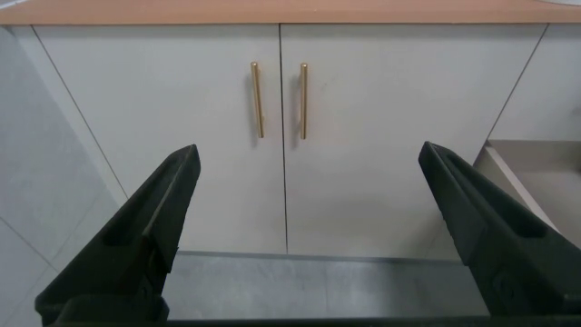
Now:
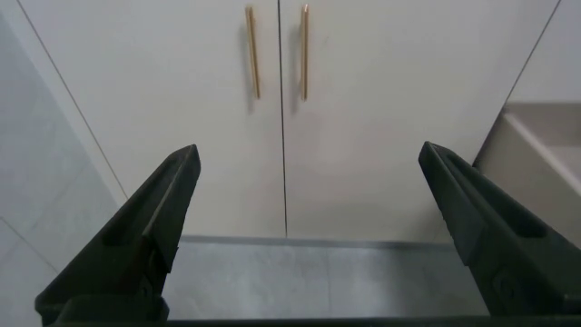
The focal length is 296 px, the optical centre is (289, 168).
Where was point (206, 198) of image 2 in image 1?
[212, 219]
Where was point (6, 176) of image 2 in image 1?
[35, 209]
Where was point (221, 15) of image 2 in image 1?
[229, 66]
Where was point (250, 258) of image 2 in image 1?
[253, 271]
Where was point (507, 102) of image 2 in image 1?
[489, 137]
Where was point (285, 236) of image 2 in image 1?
[286, 252]
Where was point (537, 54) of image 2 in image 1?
[515, 99]
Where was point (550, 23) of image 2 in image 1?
[524, 74]
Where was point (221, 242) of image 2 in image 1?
[225, 256]
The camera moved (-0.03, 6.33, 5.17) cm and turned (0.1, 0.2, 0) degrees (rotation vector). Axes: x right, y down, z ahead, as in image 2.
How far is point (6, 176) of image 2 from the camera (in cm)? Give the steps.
In image 1: (35, 209)
Lens distortion: small
Corrected for the turn = (35, 209) rotated by (-0.1, -0.2, 0) degrees = (33, 210)
Disparity in y = 210 - 176 = 34 px
Pixels from centre = 210 - 168 = 42 px
Depth = (focal length * move down - pixels from centre * move ahead) / disparity = (296 * 6.33 - 42 * 5.17) / 34 = (1873.68 - 217.14) / 34 = 1656.54 / 34 = 48.7 cm
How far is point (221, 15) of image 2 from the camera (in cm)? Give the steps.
In image 1: (229, 66)
Lens distortion: small
Corrected for the turn = (229, 66) rotated by (-0.1, -0.2, 0) degrees = (228, 67)
Disparity in y = 67 - 15 = 52 px
Pixels from centre = 67 - 168 = -101 px
Depth = (focal length * move down - pixels from centre * move ahead) / disparity = (296 * 6.33 - (-101) * 5.17) / 52 = (1873.68 - (-522.17)) / 52 = 2395.85 / 52 = 46.1 cm
